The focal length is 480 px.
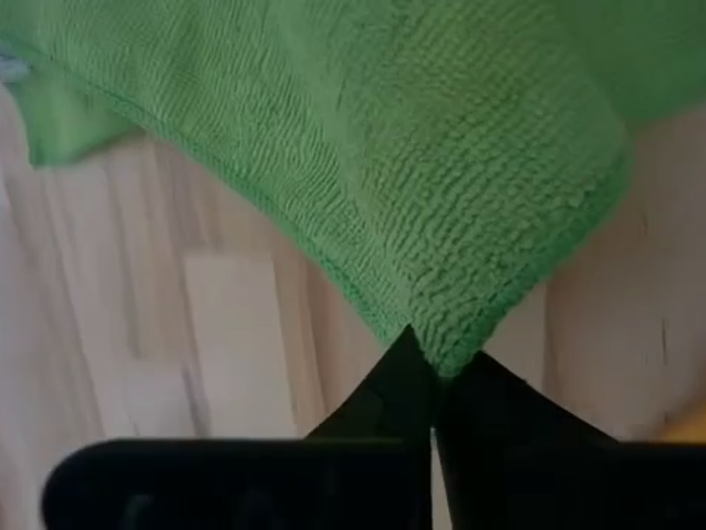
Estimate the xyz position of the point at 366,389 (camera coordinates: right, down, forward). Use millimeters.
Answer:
(2, 19, 73)

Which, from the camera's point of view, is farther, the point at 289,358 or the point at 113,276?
the point at 113,276

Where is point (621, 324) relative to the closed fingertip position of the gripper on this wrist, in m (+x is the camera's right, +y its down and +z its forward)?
(0.057, -0.003, 0.021)

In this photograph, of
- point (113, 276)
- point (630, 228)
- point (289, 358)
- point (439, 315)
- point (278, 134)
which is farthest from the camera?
point (113, 276)

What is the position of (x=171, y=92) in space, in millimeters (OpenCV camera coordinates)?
(-61, -59, 167)

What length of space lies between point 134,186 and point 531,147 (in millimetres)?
153

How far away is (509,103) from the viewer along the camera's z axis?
0.10 meters

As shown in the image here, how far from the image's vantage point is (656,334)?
126mm

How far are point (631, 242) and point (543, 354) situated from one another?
0.136ft

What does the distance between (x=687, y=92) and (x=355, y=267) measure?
98 mm

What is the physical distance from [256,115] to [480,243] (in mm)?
91

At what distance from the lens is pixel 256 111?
15.5 cm

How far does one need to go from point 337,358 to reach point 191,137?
0.09 metres

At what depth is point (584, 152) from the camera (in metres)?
0.10

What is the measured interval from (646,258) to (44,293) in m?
0.25

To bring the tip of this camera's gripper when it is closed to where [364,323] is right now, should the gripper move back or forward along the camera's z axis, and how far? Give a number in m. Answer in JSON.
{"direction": "forward", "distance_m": 0.056}

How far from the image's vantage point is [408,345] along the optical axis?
91mm

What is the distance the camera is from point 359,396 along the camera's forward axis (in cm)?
7.1

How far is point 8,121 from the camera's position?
21.2cm

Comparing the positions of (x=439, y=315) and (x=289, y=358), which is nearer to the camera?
(x=439, y=315)

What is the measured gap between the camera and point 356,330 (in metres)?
0.17

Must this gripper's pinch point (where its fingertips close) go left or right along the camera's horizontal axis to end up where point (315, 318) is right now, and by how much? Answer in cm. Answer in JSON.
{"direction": "left", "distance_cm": 3.3}

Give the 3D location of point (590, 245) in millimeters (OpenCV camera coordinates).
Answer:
(66, -6, 127)

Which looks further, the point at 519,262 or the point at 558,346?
the point at 558,346

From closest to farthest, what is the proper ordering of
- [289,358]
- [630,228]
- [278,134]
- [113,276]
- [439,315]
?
[439,315] < [630,228] < [278,134] < [289,358] < [113,276]

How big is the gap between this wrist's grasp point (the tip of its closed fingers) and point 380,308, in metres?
0.04

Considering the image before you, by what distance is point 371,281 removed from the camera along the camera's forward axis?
0.465 ft
